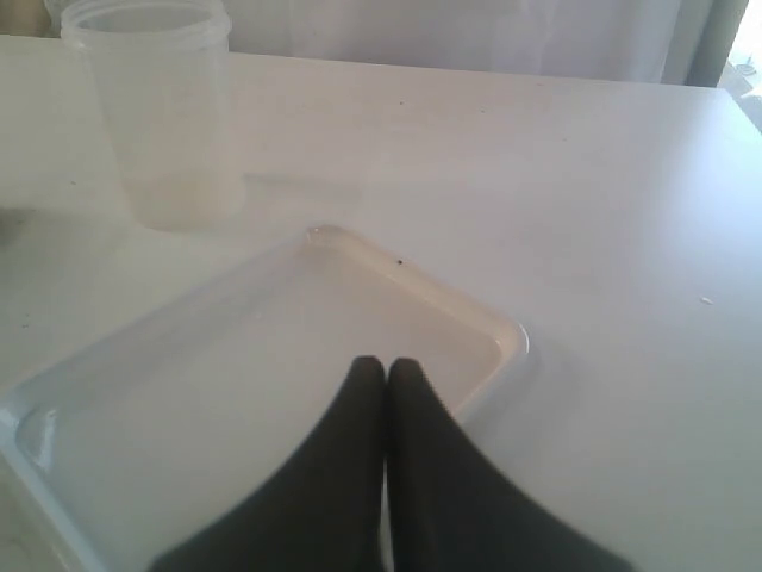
fingers to the white tray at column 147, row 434 forward along the tool axis (centimetres)	14
fingertips to the frosted plastic cup along approach axis (centimetres)	26
the frosted plastic cup side relative to gripper (left/right)	left
offset from gripper axis to the white tray (centimetres; count right and up as positive)	[-11, -11]
